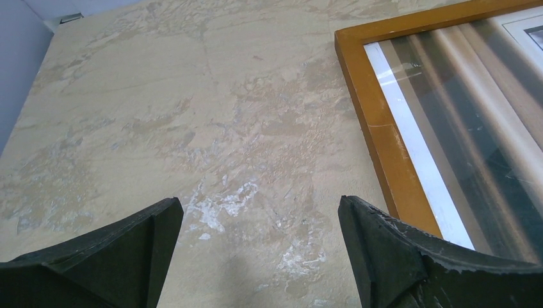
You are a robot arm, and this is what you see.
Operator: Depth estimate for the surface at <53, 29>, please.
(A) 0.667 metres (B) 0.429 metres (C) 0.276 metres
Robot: B
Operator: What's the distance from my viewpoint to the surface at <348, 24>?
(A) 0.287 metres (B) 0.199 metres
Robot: A
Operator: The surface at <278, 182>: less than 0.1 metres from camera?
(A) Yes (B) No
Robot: B
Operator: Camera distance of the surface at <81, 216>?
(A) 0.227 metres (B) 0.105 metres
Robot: A
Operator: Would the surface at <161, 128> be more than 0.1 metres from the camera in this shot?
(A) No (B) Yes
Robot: B
